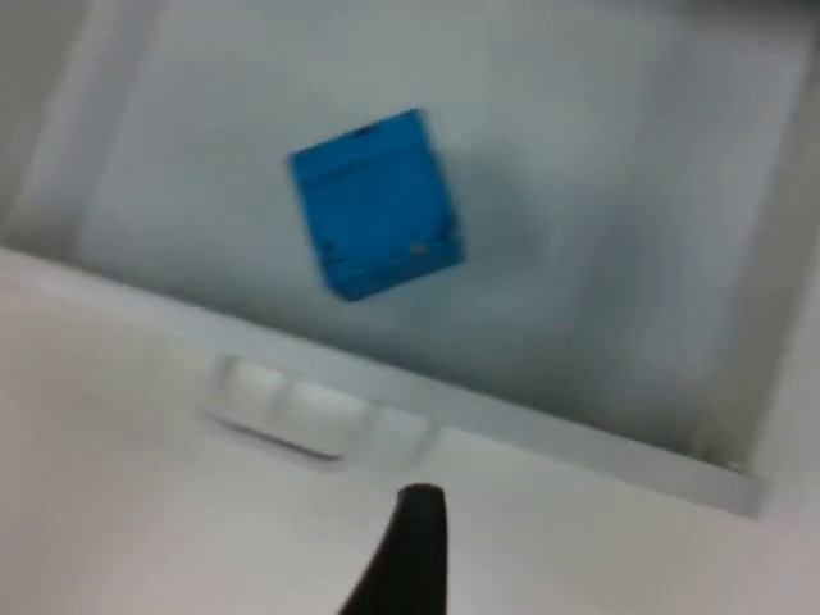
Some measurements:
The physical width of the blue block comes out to 5 cm.
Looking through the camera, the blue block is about 28 cm away.
